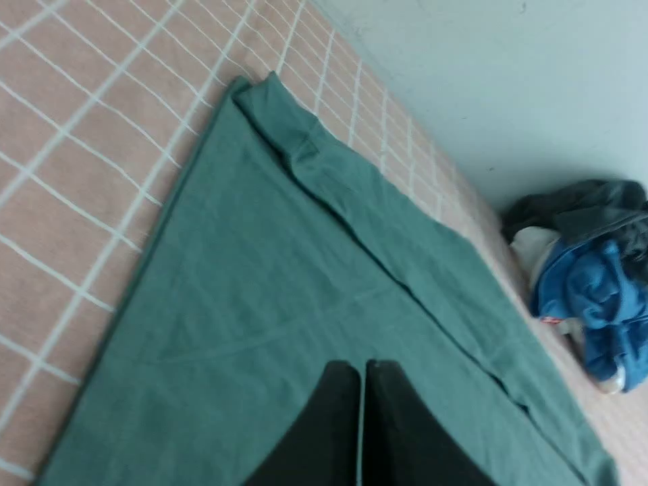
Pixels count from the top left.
From where the camera stands, is the surface at (x=522, y=51) or the surface at (x=351, y=158) closer?
[A] the surface at (x=351, y=158)
[B] the surface at (x=522, y=51)
A
does the surface at (x=159, y=178) sit further than 76 cm away from the lens
[A] Yes
[B] No
B
Could you figure out which of the surface at (x=319, y=298) and the surface at (x=547, y=411) is farther away?
[A] the surface at (x=319, y=298)
[B] the surface at (x=547, y=411)
B
how far away is the surface at (x=32, y=327) from the camera in this shot
[A] 15.9 cm
[B] 23.8 cm
[C] 35.5 cm
B
I'd like the distance from the camera to the surface at (x=75, y=165).
[A] 30.0 cm
[B] 15.1 cm
A
